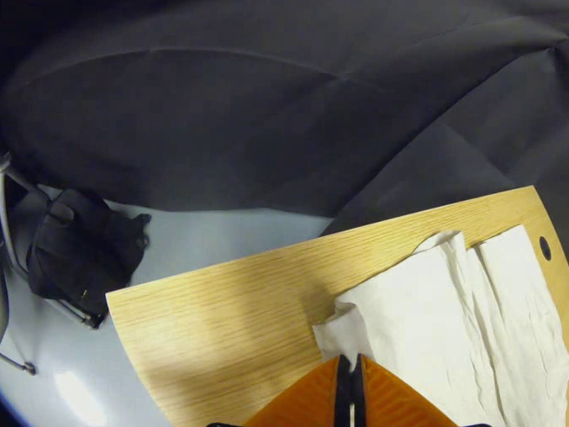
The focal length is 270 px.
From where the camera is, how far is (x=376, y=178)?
2.269ft

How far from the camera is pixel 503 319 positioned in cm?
19.1

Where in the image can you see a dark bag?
(82, 246)

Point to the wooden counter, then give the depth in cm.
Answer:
(209, 333), 13.5 cm

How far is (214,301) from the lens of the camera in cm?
14.5

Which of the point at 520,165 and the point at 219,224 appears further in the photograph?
the point at 219,224

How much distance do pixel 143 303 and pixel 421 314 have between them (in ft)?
0.633

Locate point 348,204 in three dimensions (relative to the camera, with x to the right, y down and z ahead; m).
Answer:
(0.205, -0.034, 0.852)

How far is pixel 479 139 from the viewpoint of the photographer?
455mm

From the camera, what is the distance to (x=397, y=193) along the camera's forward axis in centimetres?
65.1

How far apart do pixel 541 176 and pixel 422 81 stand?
1.161 feet

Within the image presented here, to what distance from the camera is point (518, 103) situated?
34.7 centimetres

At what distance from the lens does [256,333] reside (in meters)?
0.142

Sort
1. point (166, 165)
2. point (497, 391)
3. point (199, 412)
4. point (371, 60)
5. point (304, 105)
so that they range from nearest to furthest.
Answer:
point (199, 412) < point (497, 391) < point (371, 60) < point (304, 105) < point (166, 165)

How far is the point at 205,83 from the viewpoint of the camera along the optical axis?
41.1cm

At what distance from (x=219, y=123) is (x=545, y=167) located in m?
0.698

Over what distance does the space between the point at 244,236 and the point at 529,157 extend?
84.3cm

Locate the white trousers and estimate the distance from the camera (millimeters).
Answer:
(460, 326), 171 millimeters

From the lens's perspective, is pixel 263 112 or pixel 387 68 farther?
pixel 263 112

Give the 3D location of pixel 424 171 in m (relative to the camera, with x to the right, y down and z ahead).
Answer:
(0.325, -0.125, 0.574)
